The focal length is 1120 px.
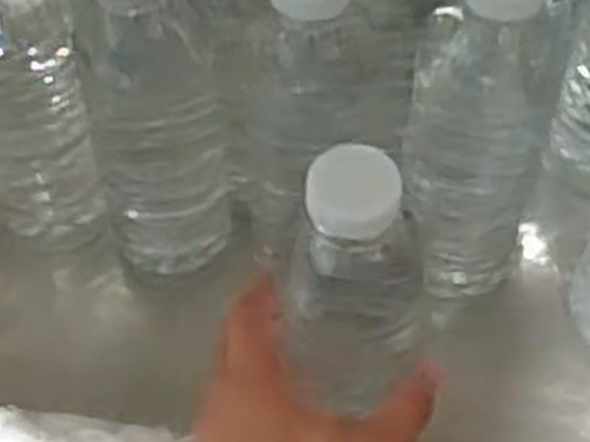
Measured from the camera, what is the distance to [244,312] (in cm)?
44.6

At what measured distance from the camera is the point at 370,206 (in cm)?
36.8

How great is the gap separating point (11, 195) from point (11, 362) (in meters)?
0.086

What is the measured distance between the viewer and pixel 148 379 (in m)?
0.592

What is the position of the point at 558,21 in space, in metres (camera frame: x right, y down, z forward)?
(0.115, -0.088, 0.491)

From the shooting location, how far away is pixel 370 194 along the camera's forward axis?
368 mm

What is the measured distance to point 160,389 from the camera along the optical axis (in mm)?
592

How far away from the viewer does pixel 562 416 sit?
54.3 centimetres

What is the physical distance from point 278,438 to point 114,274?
20.6 cm

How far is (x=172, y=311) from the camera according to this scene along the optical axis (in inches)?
23.59

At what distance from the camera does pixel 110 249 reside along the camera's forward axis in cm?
59.7

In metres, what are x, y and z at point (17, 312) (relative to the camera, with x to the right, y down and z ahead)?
(-0.142, 0.047, 0.576)

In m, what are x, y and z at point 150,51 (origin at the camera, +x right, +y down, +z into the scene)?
(-0.059, -0.070, 0.459)

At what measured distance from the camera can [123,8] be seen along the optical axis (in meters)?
0.442

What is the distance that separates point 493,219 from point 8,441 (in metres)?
0.262
